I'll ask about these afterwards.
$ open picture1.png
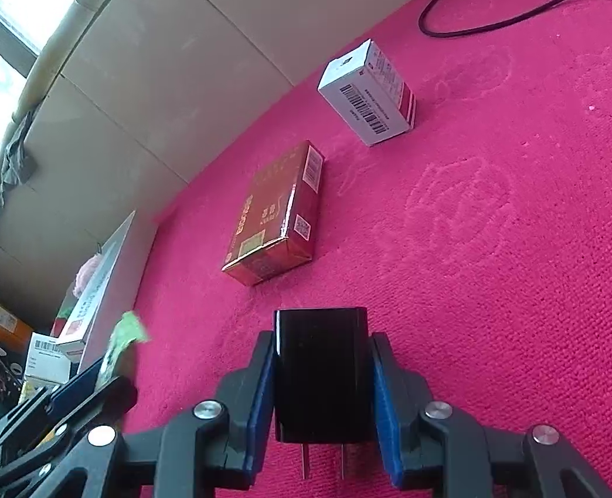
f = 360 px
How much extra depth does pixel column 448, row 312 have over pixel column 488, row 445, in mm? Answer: 54 millimeters.
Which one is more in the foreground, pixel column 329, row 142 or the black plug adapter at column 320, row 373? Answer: The black plug adapter at column 320, row 373.
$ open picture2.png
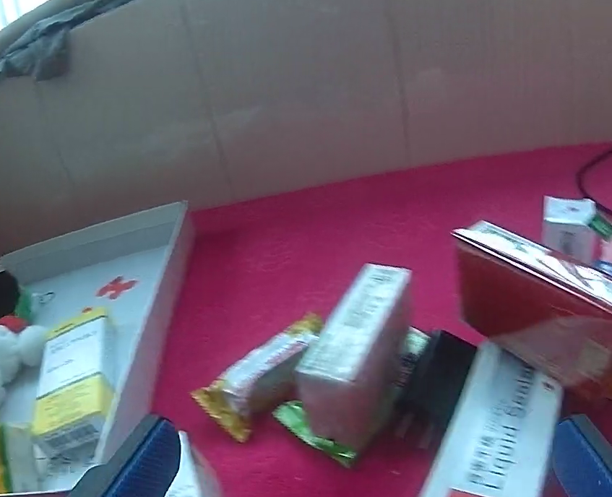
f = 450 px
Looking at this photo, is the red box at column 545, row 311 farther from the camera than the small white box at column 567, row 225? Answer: No.
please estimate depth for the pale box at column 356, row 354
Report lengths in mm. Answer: 173 millimeters.
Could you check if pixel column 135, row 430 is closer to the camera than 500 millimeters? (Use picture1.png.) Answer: Yes.
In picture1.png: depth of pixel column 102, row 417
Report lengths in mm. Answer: 146 millimeters.
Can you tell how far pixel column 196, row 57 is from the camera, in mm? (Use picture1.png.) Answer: 371 millimeters.
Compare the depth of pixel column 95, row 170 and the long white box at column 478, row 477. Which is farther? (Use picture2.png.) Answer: Pixel column 95, row 170.
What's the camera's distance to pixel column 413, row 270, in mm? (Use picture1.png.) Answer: 140 millimeters.
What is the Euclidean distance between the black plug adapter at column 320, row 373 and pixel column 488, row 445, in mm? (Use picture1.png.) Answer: 54 millimeters.
